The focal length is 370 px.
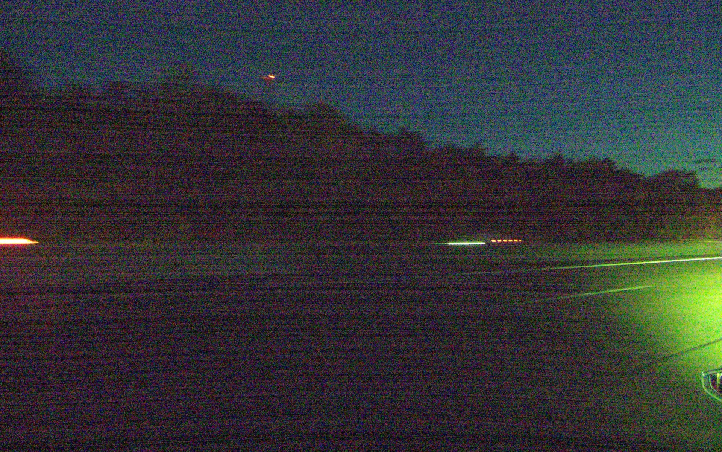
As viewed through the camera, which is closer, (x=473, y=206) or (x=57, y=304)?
(x=57, y=304)

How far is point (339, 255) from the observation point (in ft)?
39.2

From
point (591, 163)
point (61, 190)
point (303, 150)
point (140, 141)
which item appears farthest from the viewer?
point (591, 163)

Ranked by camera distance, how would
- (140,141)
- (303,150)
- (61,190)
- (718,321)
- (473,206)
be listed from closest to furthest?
(718,321)
(61,190)
(140,141)
(303,150)
(473,206)

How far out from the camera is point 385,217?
38.9m

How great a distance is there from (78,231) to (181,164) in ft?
28.5

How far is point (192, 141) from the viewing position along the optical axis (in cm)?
3052

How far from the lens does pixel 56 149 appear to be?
2397cm

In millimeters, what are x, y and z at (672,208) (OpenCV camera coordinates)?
(60088, -3812, 72139)

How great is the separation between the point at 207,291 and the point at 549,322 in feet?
22.2

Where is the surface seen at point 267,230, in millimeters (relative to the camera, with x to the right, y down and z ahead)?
(-8404, 150, 32384)

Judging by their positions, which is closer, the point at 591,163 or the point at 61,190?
the point at 61,190

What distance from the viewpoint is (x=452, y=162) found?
1854 inches

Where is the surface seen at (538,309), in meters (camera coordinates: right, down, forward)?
(3.32, 1.46, 7.03)

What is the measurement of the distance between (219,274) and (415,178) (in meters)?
40.6

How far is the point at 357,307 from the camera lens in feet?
22.4

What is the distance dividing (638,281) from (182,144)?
3228cm

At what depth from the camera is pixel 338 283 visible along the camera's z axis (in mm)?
9423

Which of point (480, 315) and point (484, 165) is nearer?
point (480, 315)

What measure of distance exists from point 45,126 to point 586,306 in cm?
3316

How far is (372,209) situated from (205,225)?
51.3 feet

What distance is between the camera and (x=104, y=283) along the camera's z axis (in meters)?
8.56

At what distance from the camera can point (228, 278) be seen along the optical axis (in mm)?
9950
